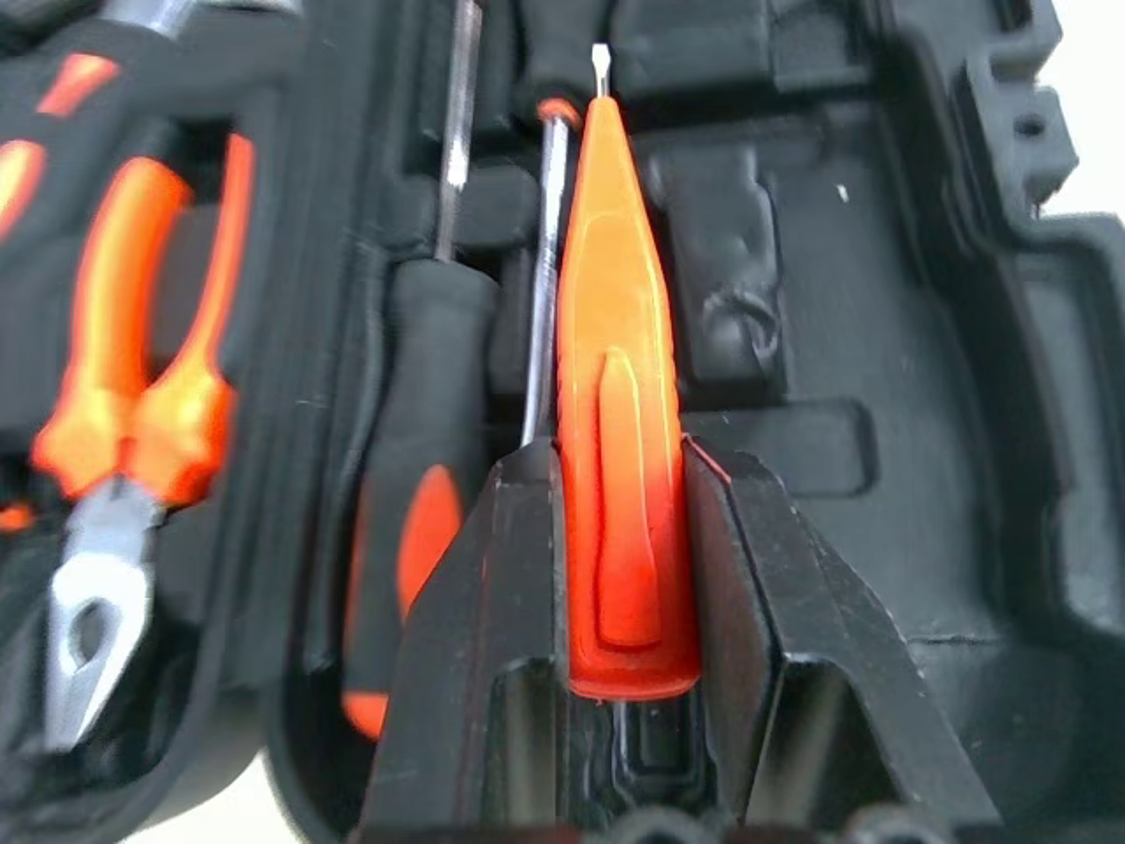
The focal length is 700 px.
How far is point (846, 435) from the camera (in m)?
0.127
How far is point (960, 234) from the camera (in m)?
0.123
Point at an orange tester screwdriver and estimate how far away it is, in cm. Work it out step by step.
Location: (614, 350)
Edges: (558, 401), (677, 395)
Apparent size = √((677 - 558)² + (401 - 395)²) = 119 px
True size ≈ 1.6 cm
Distance from the camera = focal length × true size / apparent size = 700 × 1.6 / 119 = 9.4 cm
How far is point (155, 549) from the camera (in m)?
0.129
